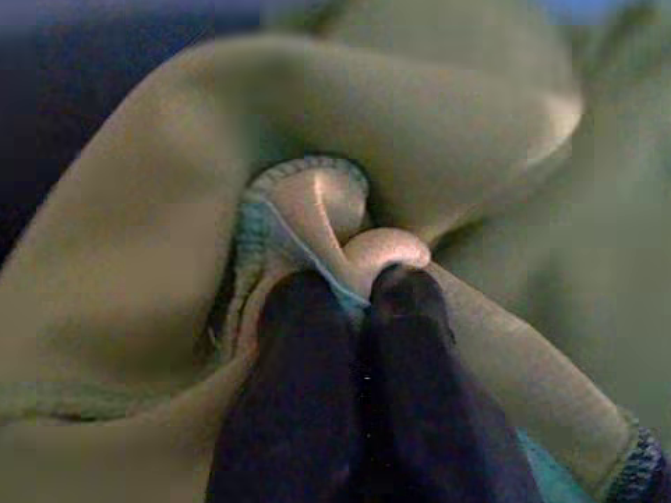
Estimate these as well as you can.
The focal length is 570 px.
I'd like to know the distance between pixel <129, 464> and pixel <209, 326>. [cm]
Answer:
2.6 cm
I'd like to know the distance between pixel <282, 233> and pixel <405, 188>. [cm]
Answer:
2.3 cm
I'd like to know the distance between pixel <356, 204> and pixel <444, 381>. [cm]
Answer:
3.9 cm
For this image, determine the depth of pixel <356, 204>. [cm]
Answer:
9.5 cm
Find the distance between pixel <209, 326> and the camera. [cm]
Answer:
9.8 cm
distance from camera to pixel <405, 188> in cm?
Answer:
9.9 cm
